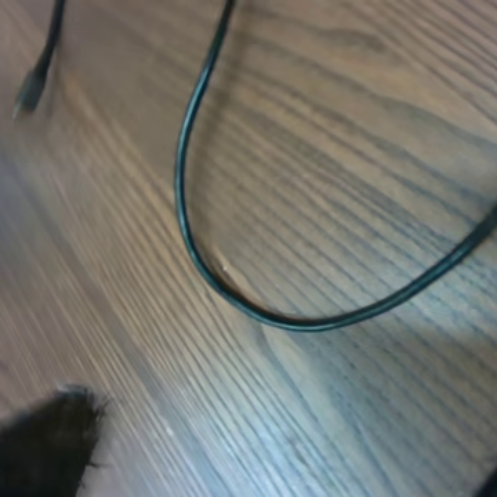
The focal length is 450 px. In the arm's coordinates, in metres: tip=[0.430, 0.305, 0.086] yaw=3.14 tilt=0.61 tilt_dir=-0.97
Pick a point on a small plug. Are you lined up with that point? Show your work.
Small plug: pixel (36, 80)
Going straight down, the gripper lands at: (400, 347)
Gap right in the image ≈ -0.215 m
Gap up in the image ≈ 0.145 m
Image right, in the arm's axes = (cos(yaw), sin(yaw)) = (cos(3.14), sin(3.14)) = (-1.000, 0.002)
Image up, in the arm's axes = (-sin(yaw), cos(yaw)) = (-0.002, -1.000)
Move = gap right × image right + gap up × image up = -0.215 × (-1.000, 0.002) + 0.145 × (-0.002, -1.000) = (0.215, -0.145) m
Goal = tip + move = (0.430, 0.305) + (0.215, -0.145) = (0.645, 0.160) m
Distance to move = √(0.215² + (-0.145)²) = 0.259 m
Lined up (within 0.02 m)? 0.259 ≥ 0.02, so no
